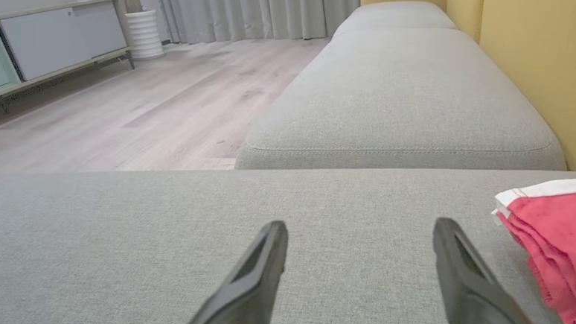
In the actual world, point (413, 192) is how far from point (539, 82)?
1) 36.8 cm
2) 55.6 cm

2

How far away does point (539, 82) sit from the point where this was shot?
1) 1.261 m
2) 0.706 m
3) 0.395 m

2

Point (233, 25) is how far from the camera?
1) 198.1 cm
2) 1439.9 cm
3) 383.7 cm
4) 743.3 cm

3

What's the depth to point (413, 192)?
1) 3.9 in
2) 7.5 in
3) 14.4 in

3

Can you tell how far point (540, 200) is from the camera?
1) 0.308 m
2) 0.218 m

2

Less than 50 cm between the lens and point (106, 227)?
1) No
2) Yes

2

